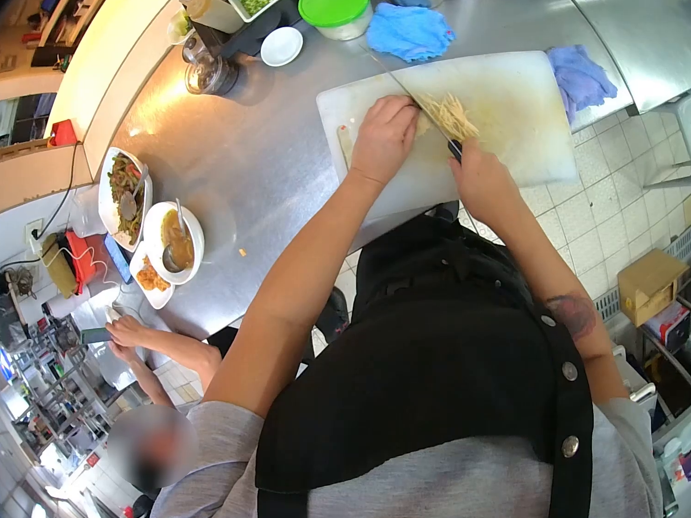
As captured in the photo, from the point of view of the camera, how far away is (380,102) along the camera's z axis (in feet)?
1.048

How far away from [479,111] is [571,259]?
1.179 meters

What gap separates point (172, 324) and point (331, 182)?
0.580 meters

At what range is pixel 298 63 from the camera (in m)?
0.376

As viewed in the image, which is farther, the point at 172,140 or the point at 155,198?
the point at 155,198

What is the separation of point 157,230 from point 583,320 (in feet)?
2.445

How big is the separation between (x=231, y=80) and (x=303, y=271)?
38.0 centimetres

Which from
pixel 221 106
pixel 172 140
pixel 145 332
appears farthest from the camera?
pixel 145 332

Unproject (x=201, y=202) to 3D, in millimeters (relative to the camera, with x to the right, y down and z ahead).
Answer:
(-288, -114, 508)

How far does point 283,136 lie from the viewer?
16.73 inches

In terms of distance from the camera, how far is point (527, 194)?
1.050 m

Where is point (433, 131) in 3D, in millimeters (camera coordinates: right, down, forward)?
(120, -179, 355)

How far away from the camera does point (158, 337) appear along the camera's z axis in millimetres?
634

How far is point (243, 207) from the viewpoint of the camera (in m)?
0.485

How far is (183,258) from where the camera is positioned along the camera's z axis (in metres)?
0.537

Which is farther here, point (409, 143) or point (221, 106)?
point (221, 106)

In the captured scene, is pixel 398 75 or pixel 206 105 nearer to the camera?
pixel 398 75

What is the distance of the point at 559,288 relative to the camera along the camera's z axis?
9.34 inches

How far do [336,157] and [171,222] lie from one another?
14.90 inches

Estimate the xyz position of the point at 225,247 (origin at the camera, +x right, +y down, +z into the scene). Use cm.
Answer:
(-23.8, -2.3, 52.6)

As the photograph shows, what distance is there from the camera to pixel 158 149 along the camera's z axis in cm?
49.4

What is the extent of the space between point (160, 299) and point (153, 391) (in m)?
0.489

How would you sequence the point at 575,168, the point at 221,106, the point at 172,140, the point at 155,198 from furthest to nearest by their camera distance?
the point at 155,198
the point at 172,140
the point at 221,106
the point at 575,168
